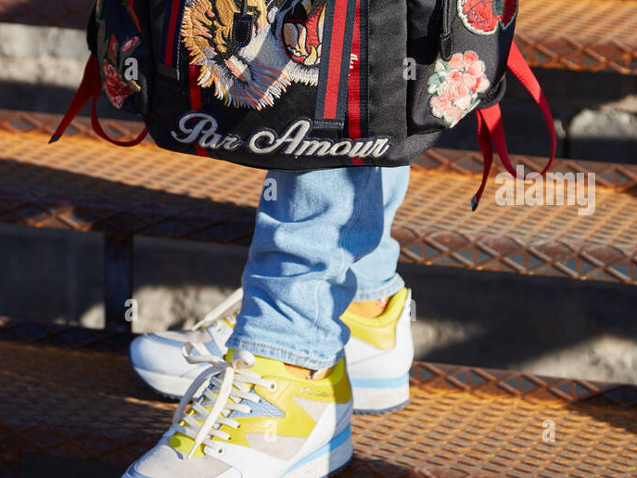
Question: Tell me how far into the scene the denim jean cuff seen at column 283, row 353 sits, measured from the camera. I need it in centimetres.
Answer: 165.2 cm

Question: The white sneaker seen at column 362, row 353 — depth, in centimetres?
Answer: 183.2 cm

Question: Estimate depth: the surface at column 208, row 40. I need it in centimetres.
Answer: 150.8 cm

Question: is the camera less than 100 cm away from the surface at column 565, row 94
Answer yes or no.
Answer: No

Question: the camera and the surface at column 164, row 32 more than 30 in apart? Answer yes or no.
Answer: Yes

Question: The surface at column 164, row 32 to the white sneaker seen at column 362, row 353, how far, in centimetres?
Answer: 48.7 cm

